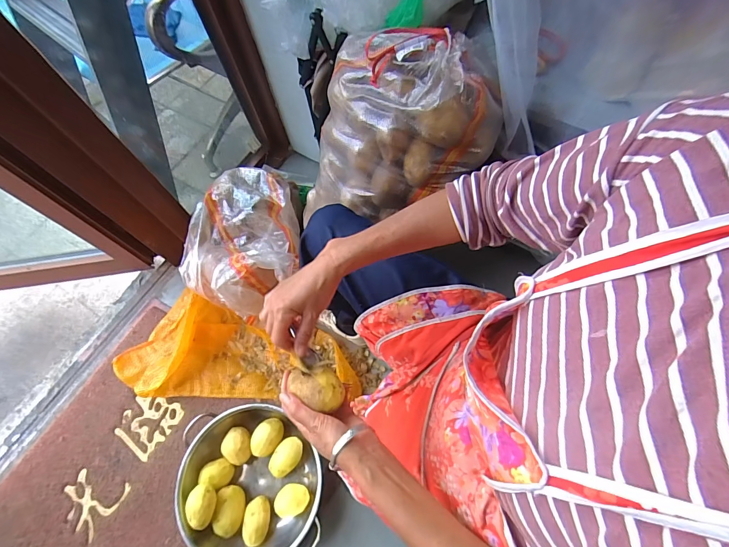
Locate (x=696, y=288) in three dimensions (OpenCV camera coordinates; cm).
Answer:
(16.9, 0.8, 18.1)

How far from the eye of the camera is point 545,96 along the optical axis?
600 mm

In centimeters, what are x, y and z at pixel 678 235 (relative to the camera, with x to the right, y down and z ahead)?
(17.1, -2.1, 19.3)

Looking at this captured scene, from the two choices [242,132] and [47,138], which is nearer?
[47,138]

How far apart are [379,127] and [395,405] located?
44.0 cm

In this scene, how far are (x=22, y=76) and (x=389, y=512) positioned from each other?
843mm

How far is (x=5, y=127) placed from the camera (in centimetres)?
60.1

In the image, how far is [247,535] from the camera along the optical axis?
0.748 meters

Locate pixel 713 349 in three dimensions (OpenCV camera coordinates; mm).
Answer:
(162, 35, 165)

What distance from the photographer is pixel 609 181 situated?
0.265 m

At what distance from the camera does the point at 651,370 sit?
18.5cm

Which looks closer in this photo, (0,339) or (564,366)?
(564,366)

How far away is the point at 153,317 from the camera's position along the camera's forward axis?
99.6 cm

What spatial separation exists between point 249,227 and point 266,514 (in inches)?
24.72

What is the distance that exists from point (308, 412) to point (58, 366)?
99.8cm

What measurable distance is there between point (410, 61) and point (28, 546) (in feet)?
4.126

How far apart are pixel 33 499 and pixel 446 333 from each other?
104.3 cm

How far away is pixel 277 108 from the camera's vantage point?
1.031 m

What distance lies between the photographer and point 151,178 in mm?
887

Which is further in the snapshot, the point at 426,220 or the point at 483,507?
the point at 426,220

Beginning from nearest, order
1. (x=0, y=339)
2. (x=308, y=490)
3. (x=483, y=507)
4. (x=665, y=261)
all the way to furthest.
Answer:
1. (x=665, y=261)
2. (x=483, y=507)
3. (x=308, y=490)
4. (x=0, y=339)

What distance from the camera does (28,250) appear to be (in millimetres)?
1289

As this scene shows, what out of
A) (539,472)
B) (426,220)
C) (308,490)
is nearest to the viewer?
(539,472)
